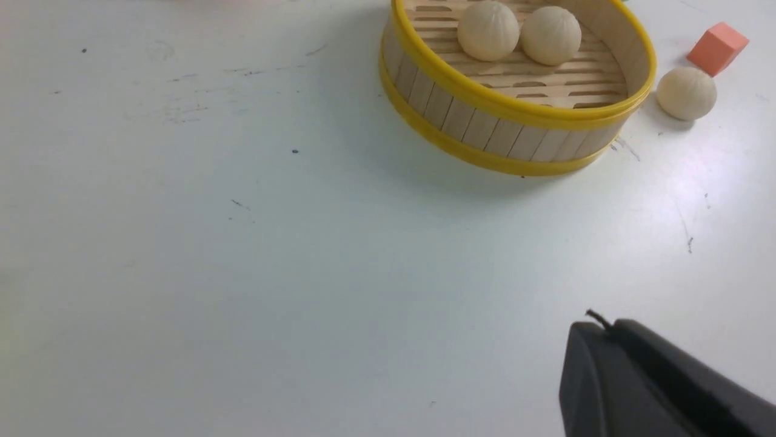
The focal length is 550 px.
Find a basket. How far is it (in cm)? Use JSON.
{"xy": [526, 117], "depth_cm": 38.0}
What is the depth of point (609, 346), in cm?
10.3
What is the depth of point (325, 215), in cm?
37.1
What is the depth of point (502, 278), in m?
0.371
